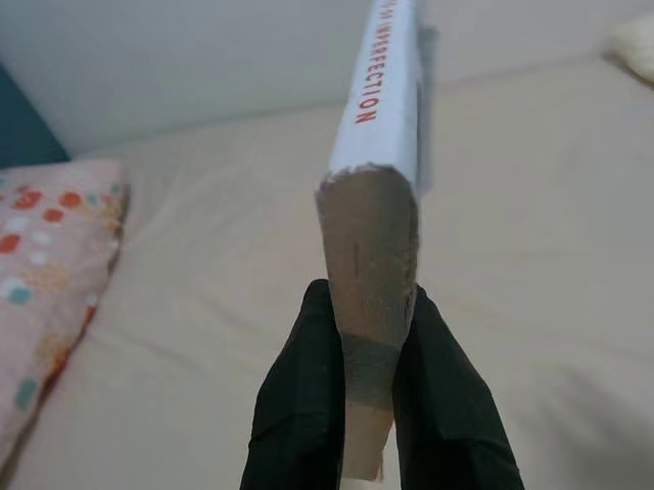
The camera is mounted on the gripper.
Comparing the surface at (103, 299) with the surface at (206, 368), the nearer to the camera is the surface at (206, 368).
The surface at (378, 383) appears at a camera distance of 0.082m.
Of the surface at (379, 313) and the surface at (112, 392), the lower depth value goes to the surface at (379, 313).
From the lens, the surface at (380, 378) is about 0.080m away.
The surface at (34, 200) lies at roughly 0.634m from the camera.
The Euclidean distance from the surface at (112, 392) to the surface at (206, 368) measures 0.115m.
